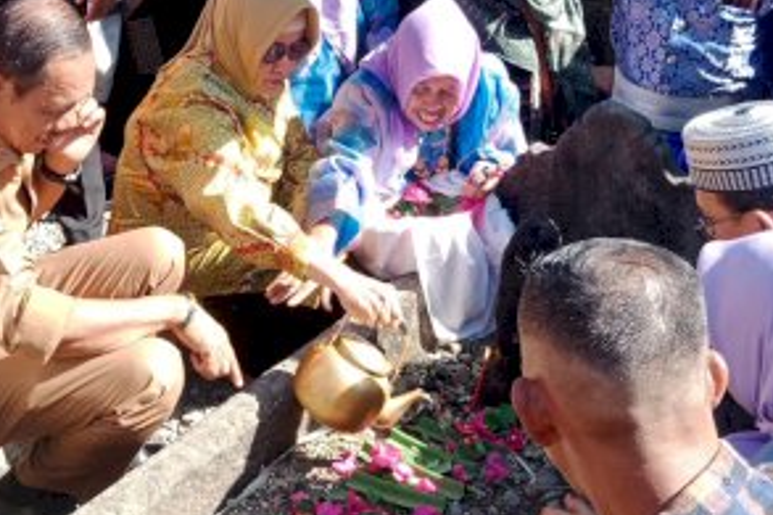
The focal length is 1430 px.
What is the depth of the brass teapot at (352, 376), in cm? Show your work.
Opposite edges: (307, 347), (390, 427)
Actual span ~ 28.4 cm
Span in the image = sqrt((390 - 307)**2 + (427 - 347)**2) = 115 px
Depth = focal length * actual span / span in the image = 1430 * 28.4 / 115 = 353.1 cm
